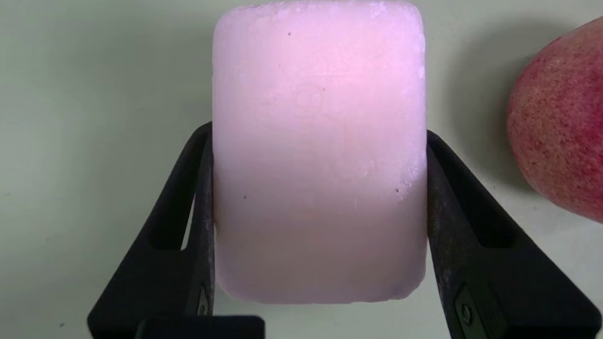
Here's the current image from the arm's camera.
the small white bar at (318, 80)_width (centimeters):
6
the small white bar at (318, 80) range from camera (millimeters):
106
